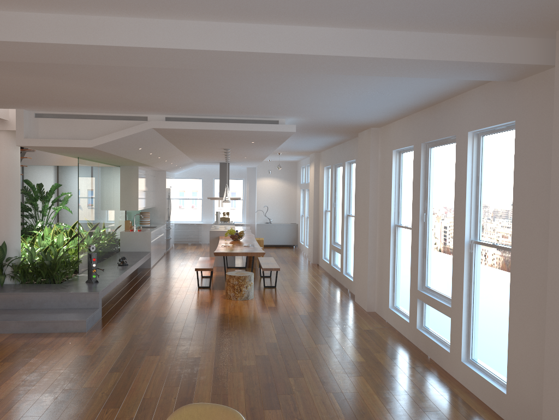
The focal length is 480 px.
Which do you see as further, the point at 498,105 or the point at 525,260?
the point at 498,105

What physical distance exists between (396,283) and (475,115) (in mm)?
2878

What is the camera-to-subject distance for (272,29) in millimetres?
3012

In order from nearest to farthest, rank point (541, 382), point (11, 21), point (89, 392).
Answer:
point (11, 21)
point (541, 382)
point (89, 392)

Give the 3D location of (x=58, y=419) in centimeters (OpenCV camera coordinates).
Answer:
(-169, 160, 370)

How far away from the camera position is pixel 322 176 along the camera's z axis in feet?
37.4

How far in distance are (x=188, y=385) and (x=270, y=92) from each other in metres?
2.82

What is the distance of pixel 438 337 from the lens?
5.15m

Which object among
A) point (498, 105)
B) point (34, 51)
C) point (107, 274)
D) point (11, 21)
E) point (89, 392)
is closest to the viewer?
point (11, 21)

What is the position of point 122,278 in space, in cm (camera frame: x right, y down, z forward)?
(-258, 112, 795)

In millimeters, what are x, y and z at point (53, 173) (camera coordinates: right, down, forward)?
(-5214, -839, 11183)

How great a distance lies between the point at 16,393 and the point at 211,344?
2025mm

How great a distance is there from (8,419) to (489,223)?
4228 mm

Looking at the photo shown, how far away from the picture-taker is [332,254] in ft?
33.7

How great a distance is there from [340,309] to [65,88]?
4.80 metres

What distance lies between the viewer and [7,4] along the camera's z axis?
2.74 m

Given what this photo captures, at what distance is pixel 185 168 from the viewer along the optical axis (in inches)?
577

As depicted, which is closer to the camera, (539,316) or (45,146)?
(539,316)

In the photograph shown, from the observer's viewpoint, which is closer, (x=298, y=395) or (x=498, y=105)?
(x=498, y=105)

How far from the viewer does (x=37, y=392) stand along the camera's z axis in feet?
13.7

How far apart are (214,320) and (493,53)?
4827 mm

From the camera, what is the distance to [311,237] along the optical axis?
39.6ft

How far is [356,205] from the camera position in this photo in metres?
8.33
